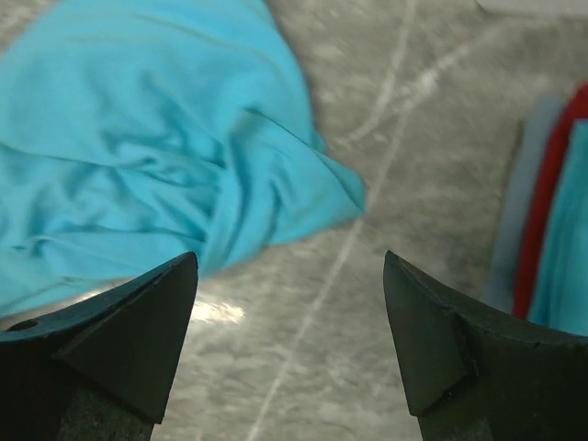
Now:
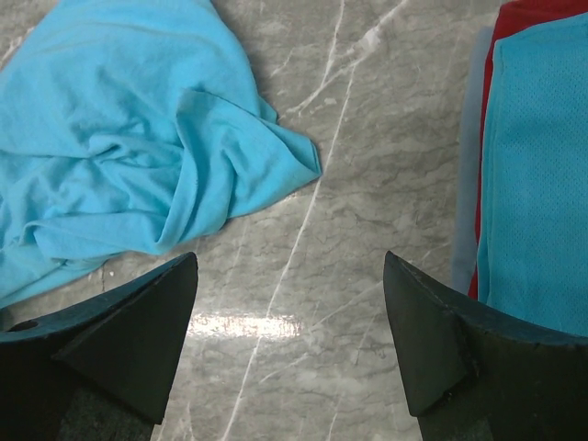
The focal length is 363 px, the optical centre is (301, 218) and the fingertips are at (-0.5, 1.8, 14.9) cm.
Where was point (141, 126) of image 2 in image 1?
[178, 139]
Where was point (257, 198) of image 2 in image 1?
[298, 229]
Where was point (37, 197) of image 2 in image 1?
[45, 204]
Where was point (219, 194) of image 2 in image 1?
[261, 222]
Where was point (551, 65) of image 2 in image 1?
out of view
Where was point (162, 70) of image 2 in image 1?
[213, 83]
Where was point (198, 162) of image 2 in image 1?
[242, 186]
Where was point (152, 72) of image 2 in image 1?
[202, 83]
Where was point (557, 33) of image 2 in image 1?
out of view
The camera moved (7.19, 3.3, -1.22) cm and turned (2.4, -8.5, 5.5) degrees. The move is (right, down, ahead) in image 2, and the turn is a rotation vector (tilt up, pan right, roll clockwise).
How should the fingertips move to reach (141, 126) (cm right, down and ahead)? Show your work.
Match in image 1: (178, 139)
Lens distortion: small
With the camera's turn undone = (178, 139) rotated by (-2.4, 8.5, -5.5) degrees = (230, 167)
Disparity in x = 230 - 141 = 89 px
Pixels from centre = 230 - 301 = -71 px
Depth = (focal length * move right - pixels from centre * move ahead) / disparity = (363 * 7.19 - (-71) * (-1.22)) / 89 = (2609.97 - 86.62) / 89 = 2523.35 / 89 = 28.4 cm
Right of the camera ~ -12.6 cm
Down from the camera ~ -7.3 cm
Offset = (right, down, depth) - fingertips = (-12.6, -7.3, 28.4) - (-0.5, 1.8, 14.9) = (-12.1, -9.1, 13.5) cm
If I closed now, would that point be between the fingertips? no
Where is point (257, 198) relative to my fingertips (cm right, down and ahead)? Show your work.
Match in image 1: (298, 229)
Lens distortion: small
With the camera's turn undone = (298, 229) rotated by (-2.4, 8.5, -5.5) degrees = (354, 242)
Disparity in x = 354 - 257 = 97 px
Pixels from centre = 354 - 301 = 53 px
Depth = (focal length * move right - pixels from centre * move ahead) / disparity = (363 * 7.19 - 53 * (-1.22)) / 97 = (2609.97 - (-64.66)) / 97 = 2674.63 / 97 = 27.6 cm
Right of the camera = (x - centre x) * depth / focal length = (257 - 301) * 27.6 / 363 = -3.3 cm
Down from the camera = (y - centre y) * depth / focal length = (198 - 218) * 27.6 / 363 = -1.5 cm
Offset = (right, down, depth) - fingertips = (-3.3, -1.5, 27.6) - (-0.5, 1.8, 14.9) = (-2.8, -3.3, 12.7) cm
If I closed now, would that point be between the fingertips? no
